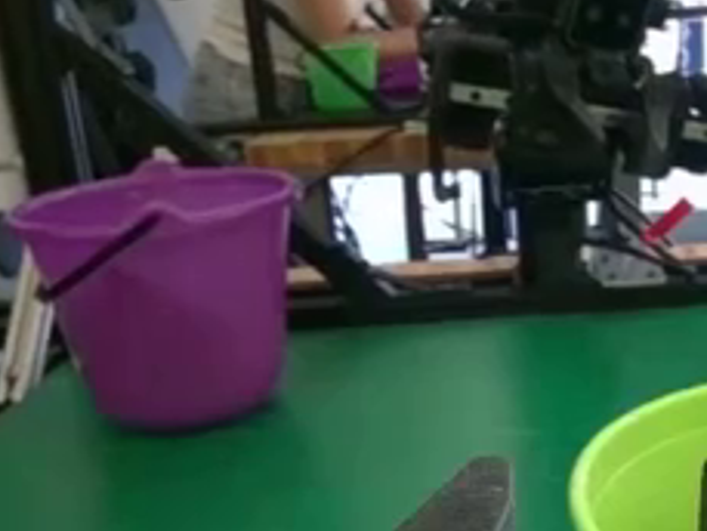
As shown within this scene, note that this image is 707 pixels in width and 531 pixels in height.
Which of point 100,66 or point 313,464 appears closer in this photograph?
point 313,464

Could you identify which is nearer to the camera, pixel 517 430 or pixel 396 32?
pixel 517 430

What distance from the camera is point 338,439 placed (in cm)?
57.4

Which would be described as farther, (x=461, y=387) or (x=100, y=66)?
(x=100, y=66)

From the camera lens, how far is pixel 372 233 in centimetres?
208.1

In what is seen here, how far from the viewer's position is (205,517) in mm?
504

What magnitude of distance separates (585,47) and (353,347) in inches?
10.97

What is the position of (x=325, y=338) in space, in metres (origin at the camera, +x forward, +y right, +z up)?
(0.772, -0.018, -0.055)

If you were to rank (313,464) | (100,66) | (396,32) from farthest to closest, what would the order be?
(396,32) → (100,66) → (313,464)

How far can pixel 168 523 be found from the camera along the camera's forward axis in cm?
50.2

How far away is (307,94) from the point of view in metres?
2.262

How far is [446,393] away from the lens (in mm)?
623

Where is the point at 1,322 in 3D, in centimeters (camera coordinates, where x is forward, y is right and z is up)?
(88.4, -28.2, -4.9)

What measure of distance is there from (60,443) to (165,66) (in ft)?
6.163

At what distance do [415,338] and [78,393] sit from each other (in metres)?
0.233

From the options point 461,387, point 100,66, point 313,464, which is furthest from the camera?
point 100,66

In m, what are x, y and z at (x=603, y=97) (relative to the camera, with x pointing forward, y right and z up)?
(0.574, 0.145, 0.097)

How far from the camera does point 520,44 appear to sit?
22.64 inches

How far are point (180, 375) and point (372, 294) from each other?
22.6 cm

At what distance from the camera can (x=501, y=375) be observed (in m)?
0.643

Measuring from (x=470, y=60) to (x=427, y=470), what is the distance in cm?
22.9

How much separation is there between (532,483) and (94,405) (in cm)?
32.4

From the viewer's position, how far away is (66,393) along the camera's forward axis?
2.343ft
